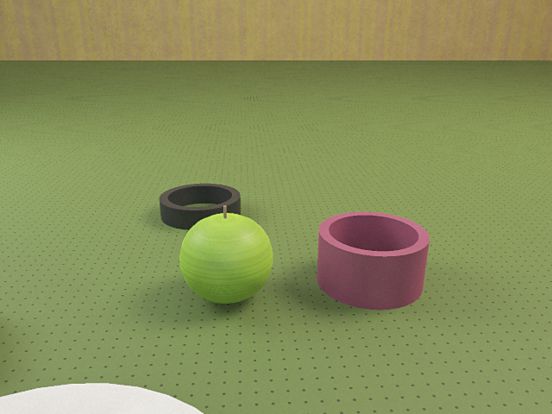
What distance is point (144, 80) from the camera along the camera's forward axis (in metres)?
1.995

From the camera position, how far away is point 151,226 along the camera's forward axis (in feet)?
1.733

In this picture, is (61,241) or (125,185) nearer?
(61,241)

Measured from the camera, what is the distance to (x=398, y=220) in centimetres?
42.3

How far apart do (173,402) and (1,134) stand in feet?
3.047

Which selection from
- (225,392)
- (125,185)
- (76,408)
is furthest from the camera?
(125,185)

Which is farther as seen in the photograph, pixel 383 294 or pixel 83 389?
pixel 383 294

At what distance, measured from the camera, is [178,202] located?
581 millimetres

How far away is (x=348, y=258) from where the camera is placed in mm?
366

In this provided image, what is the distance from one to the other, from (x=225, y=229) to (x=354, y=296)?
0.385 ft

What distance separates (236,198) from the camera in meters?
0.545

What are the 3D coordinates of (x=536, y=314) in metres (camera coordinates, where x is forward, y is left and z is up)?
(0.368, -0.207, -0.085)

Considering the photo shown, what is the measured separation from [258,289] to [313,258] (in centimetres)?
10.2

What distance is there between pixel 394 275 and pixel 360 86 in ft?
5.150

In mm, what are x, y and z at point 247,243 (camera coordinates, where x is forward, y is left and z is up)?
(352, 22, -28)

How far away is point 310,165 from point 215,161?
162mm

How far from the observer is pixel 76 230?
1.693 ft

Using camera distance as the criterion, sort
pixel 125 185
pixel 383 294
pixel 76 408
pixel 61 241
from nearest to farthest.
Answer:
pixel 76 408
pixel 383 294
pixel 61 241
pixel 125 185

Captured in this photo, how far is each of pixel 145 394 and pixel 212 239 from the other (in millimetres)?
120

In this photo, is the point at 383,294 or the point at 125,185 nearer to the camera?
the point at 383,294

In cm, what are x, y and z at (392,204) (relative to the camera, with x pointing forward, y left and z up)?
(59.7, -14.9, 0.3)

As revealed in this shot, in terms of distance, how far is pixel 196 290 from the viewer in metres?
0.360

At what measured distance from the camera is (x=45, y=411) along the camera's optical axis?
25.7 centimetres
